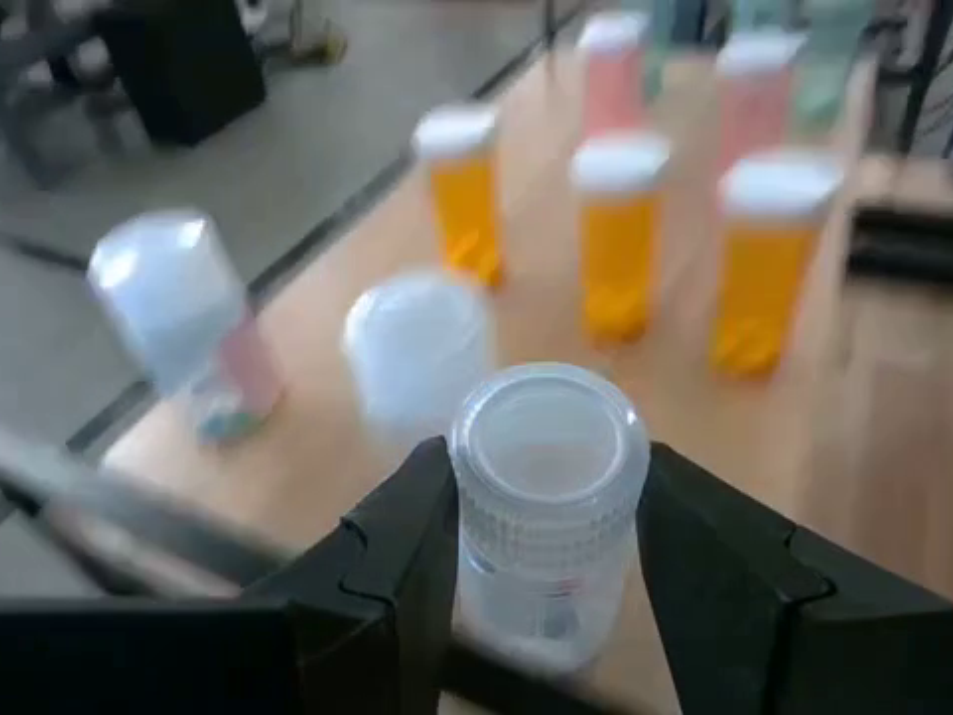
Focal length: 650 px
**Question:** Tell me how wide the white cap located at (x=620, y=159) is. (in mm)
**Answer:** 26 mm

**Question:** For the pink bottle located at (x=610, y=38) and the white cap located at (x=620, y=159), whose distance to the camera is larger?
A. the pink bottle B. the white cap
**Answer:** A. the pink bottle

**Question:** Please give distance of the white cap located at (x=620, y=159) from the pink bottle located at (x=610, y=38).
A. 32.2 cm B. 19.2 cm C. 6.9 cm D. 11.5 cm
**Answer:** D. 11.5 cm

